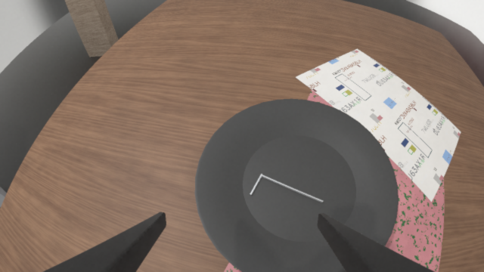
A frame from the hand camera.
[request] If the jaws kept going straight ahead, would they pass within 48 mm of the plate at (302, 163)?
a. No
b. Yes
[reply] a.
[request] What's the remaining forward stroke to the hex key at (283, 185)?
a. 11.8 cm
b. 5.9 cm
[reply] a.
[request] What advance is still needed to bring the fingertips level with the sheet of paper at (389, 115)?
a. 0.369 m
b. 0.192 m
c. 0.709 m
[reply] b.
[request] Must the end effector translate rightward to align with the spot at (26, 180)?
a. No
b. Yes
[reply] a.
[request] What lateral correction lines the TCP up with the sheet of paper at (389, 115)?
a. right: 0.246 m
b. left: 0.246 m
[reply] a.
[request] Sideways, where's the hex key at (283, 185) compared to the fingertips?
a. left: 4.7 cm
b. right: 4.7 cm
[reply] b.
